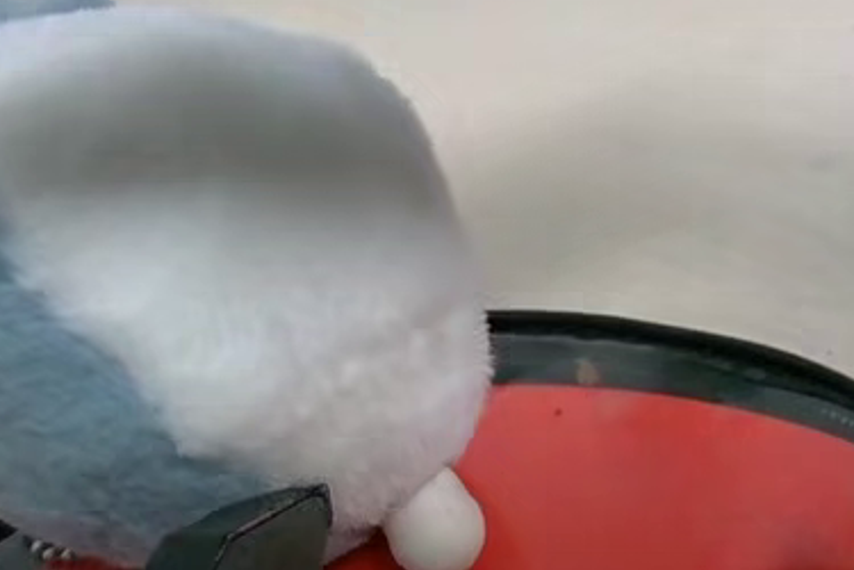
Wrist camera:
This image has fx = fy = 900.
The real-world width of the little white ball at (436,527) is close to 14 millimeters.
